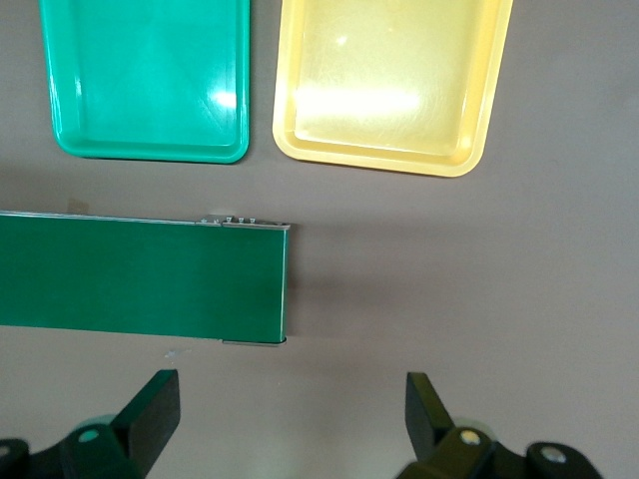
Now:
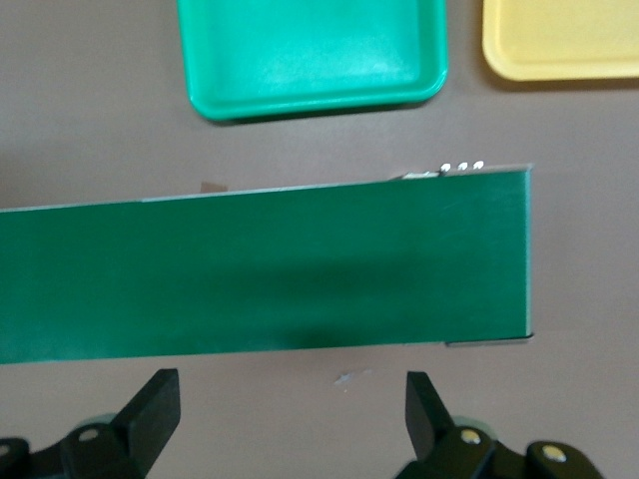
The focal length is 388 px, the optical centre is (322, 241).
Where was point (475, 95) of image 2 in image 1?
[277, 161]
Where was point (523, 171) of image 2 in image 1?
[281, 230]
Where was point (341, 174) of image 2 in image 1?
[175, 206]
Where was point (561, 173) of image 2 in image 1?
[337, 226]
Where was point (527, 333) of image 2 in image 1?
[280, 340]
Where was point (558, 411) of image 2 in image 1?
[326, 393]
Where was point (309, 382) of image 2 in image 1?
[145, 354]
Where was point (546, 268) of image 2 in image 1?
[322, 293]
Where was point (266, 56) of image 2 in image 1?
[120, 109]
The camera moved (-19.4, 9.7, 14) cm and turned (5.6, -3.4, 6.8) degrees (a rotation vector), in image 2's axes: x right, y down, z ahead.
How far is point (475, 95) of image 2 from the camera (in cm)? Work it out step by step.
Match in image 1: (277, 161)
Lens distortion: small
Corrected for the turn = (277, 161) rotated by (-5.6, 3.4, -6.8) degrees = (294, 205)
Disparity in x = 294 - 475 = -181 px
Pixels from centre = 294 - 322 = -28 px
Depth = (focal length × move right - pixels from centre × move ahead) / disparity = (388 × (-19.4) - (-28) × 14) / (-181) = (-7527.2 - (-392)) / (-181) = -7135.2 / (-181) = 39.4 cm
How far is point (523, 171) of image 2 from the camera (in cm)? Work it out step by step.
Match in image 1: (281, 230)
Lens distortion: small
Corrected for the turn = (281, 230) rotated by (-5.6, 3.4, -6.8) degrees = (305, 271)
Disparity in x = 305 - 523 = -218 px
Pixels from centre = 305 - 322 = -17 px
Depth = (focal length × move right - pixels from centre × move ahead) / disparity = (388 × (-19.4) - (-17) × 14) / (-218) = (-7527.2 - (-238)) / (-218) = -7289.2 / (-218) = 33.4 cm
